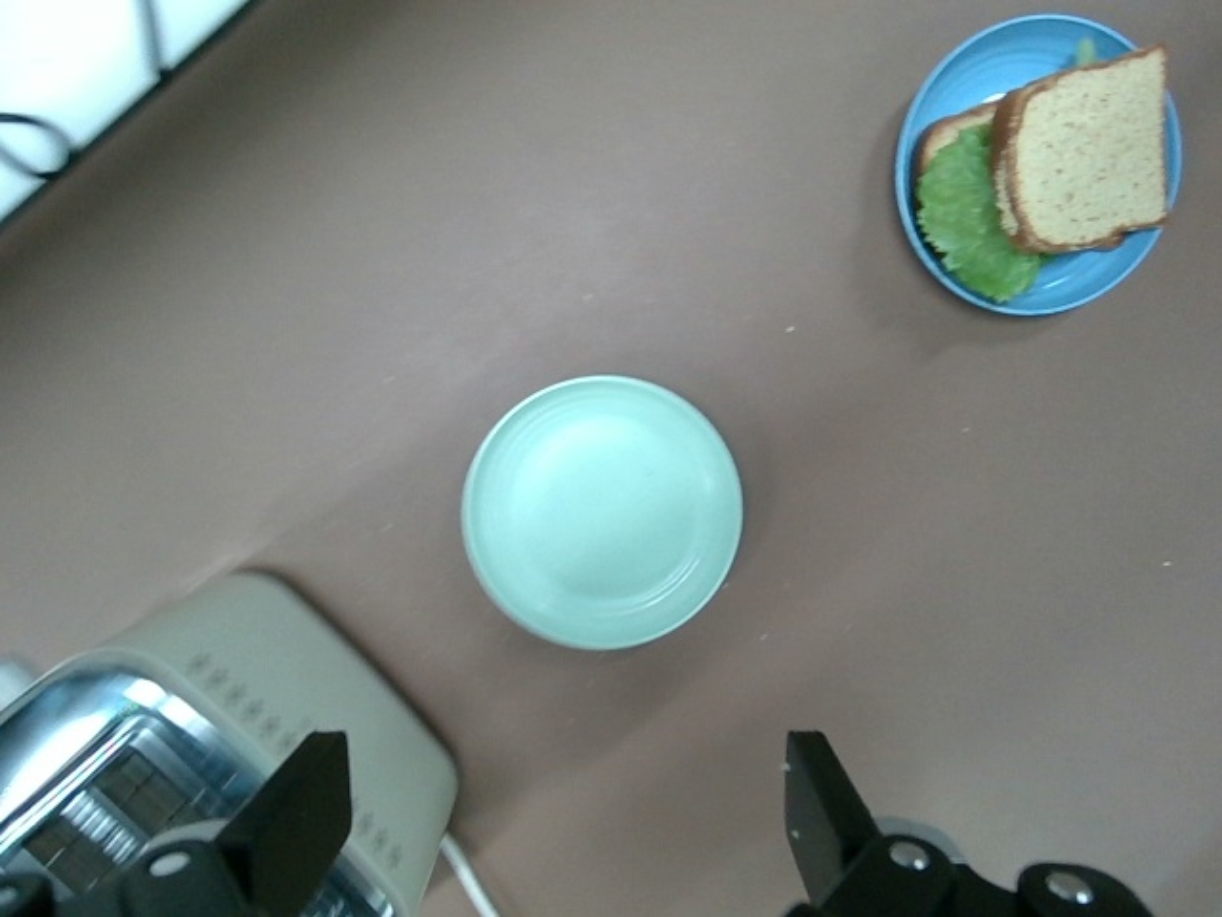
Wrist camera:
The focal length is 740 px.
> Suppose the camera were aimed squarely at the sandwich. Which way, left or right, should it pan to center the toaster?
left
> Which side of the sandwich would you tap to send it away from the middle of the picture, left or right?
left
> Which border of the frame, right or left, lies furthest from the toaster?
right
> In top-left-origin pixel coordinates, would checking whether the y of the lettuce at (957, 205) is below the y of the toaster numerically return true?
yes
> Which side, left or right, should the arm veer to deliberately nudge the lettuce?
right
